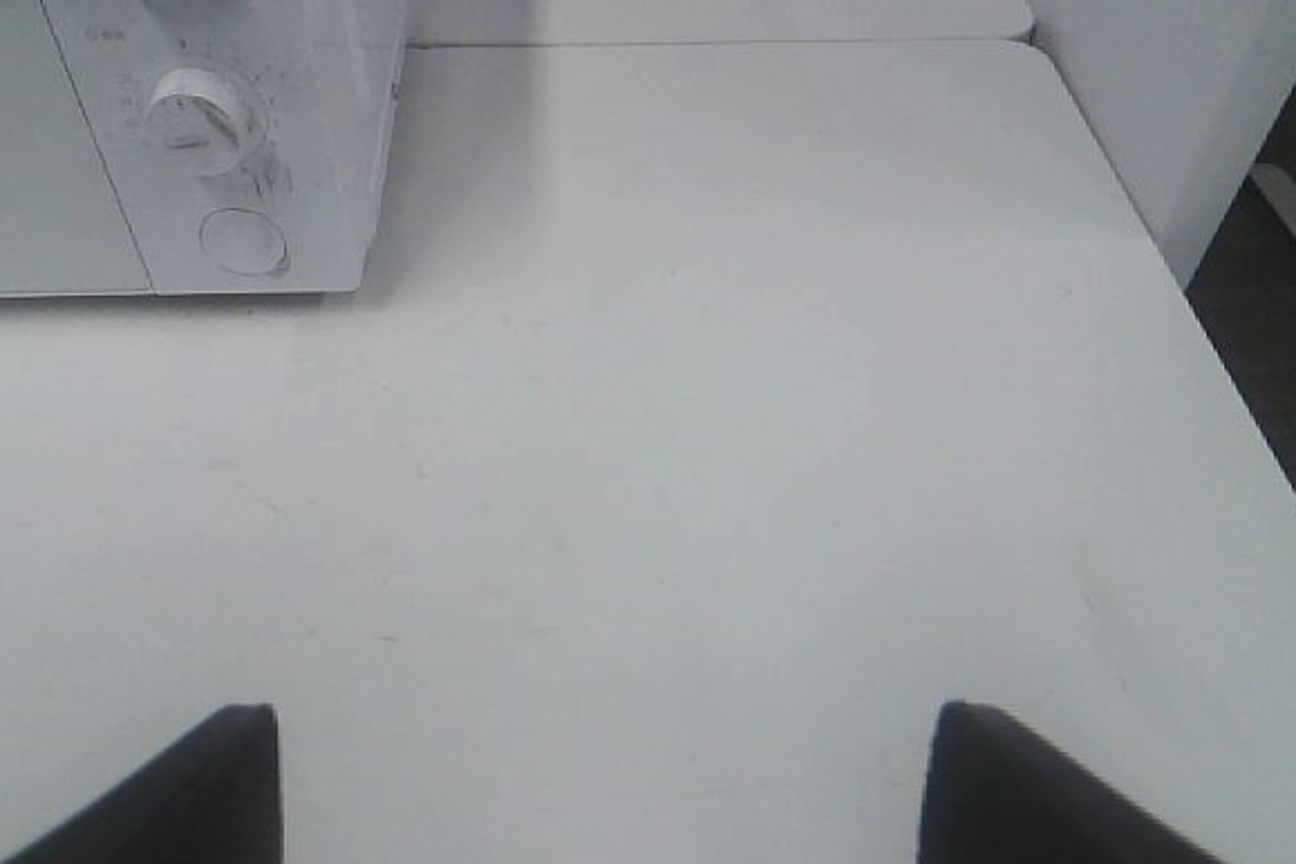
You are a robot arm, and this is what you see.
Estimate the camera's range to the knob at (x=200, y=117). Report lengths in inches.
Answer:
16.7in or so.
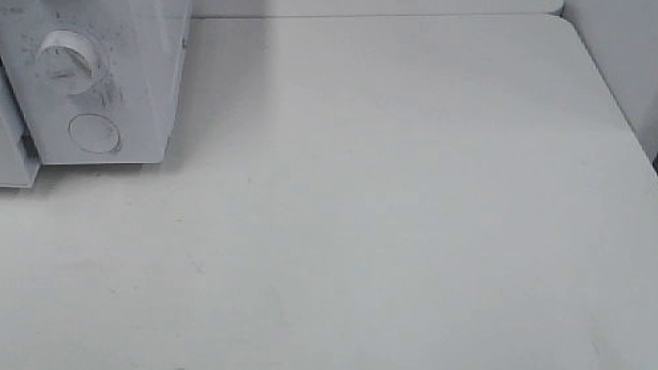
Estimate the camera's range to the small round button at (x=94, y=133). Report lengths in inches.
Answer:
19.2in or so.
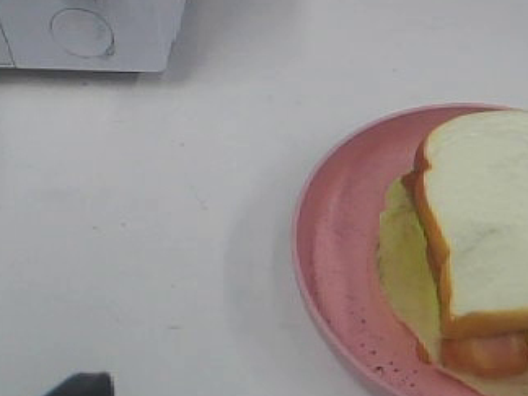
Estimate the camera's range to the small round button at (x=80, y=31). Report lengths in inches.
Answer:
19.2in or so.
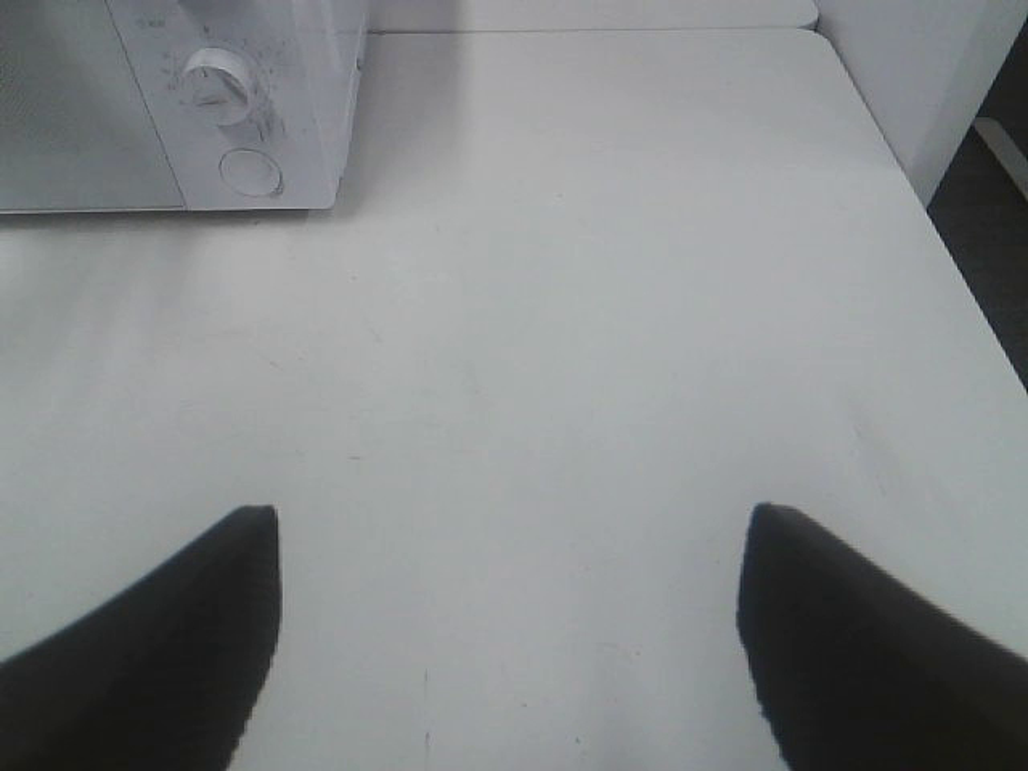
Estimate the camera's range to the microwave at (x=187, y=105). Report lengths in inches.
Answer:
17.8in or so.
